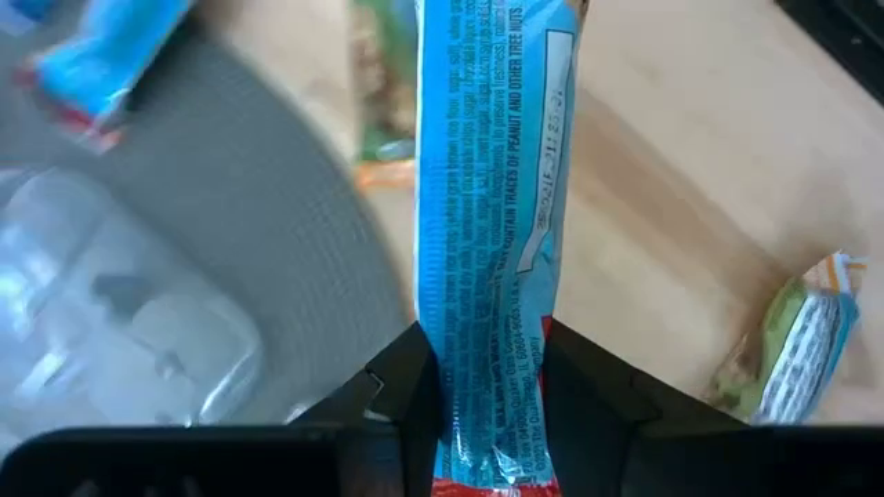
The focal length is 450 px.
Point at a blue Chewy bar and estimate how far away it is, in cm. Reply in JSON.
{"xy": [499, 43], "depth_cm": 7.6}
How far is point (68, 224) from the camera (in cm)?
21.5
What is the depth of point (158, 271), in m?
0.215
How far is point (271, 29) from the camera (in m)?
0.184
